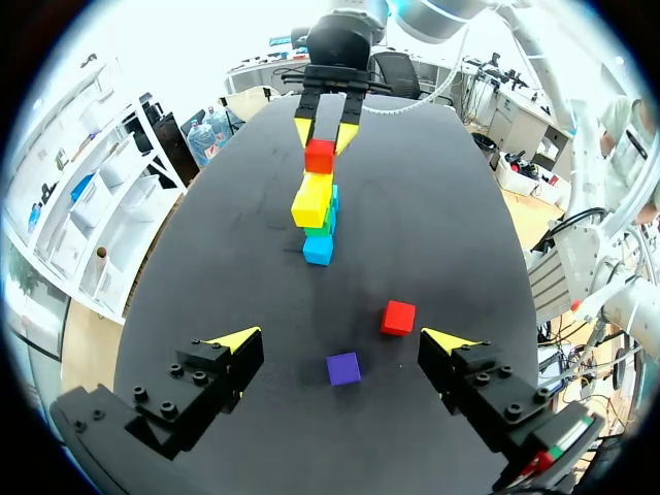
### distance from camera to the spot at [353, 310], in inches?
It's about 9.9 inches away.

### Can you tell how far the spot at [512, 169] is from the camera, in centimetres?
The spot at [512, 169] sits about 133.0 centimetres away.

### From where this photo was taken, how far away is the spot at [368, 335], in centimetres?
Roughly 23.6 centimetres.

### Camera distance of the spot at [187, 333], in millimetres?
It's 234 millimetres away.

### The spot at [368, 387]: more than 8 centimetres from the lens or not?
yes

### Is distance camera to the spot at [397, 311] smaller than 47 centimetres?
yes

